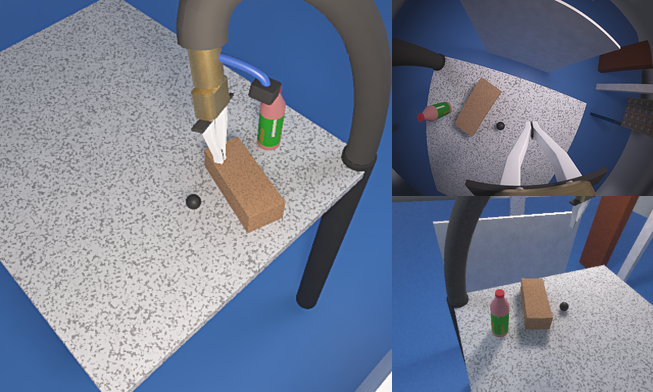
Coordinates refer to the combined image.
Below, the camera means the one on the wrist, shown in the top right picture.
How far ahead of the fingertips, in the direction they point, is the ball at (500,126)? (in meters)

Approx. 0.247 m.

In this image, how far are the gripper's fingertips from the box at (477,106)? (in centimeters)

29.5 cm.

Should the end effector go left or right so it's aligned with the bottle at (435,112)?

Should be left.

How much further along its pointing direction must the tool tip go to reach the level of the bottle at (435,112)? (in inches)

Around 5.4 in to go.

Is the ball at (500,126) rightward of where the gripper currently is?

no

